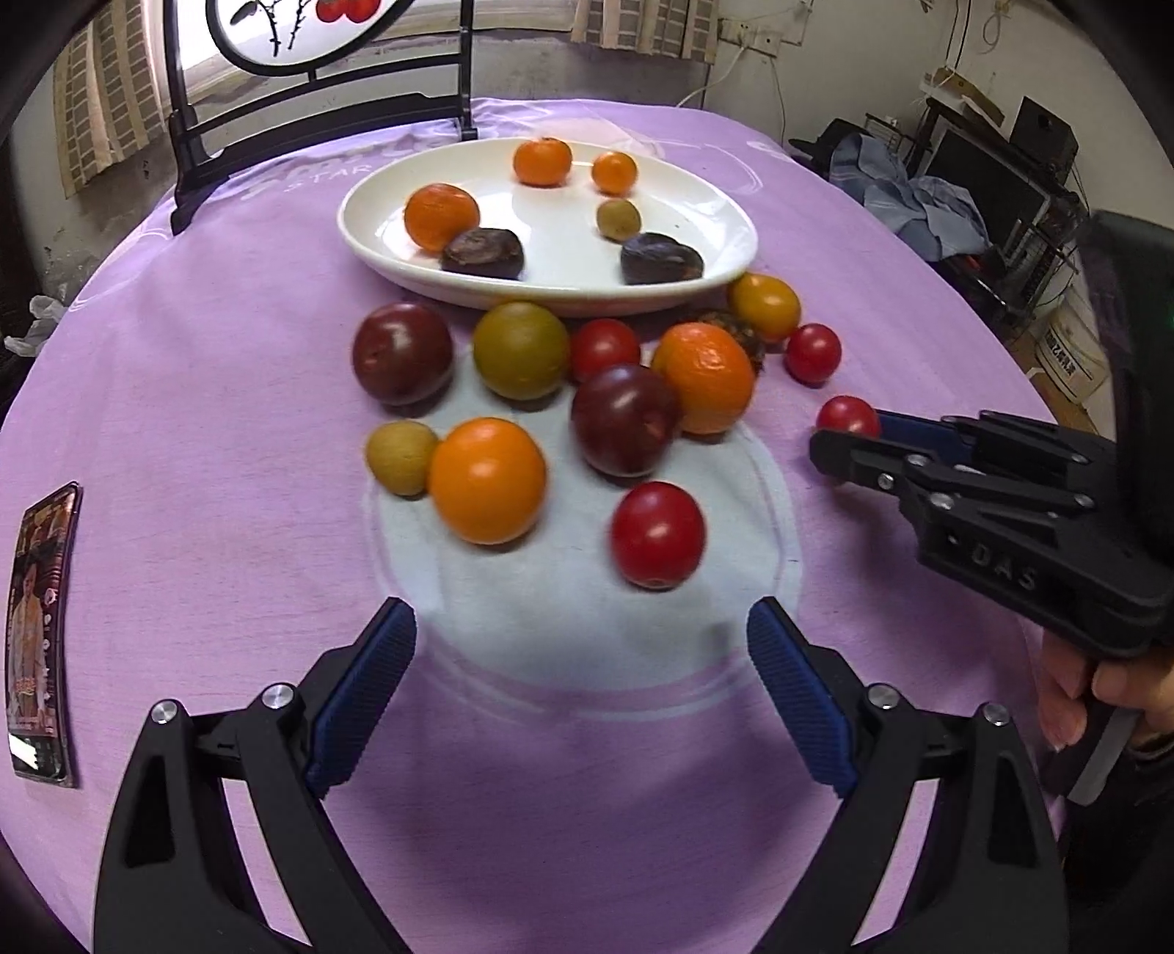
Q: Edge to edge, how wide is the orange?
(A) 0.072 m
(B) 0.051 m
(C) 0.036 m
A: (C) 0.036 m
Q: The orange or the white oval plate: which one is nearer the camera?
(A) the orange
(B) the white oval plate
A: (A) the orange
Q: What is the depth value of the tomato?
(A) 0.072 m
(B) 0.153 m
(C) 0.326 m
A: (B) 0.153 m
